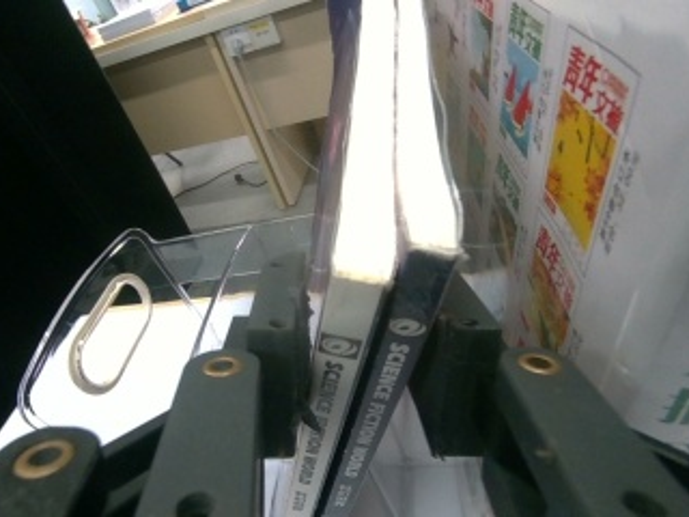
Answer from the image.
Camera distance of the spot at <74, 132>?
about 1244 mm
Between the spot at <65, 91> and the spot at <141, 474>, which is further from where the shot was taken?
the spot at <65, 91>
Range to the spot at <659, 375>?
about 65 mm
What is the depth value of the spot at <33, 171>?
about 1287 mm
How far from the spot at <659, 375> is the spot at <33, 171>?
about 1566 mm
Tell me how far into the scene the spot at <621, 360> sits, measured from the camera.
about 73 mm
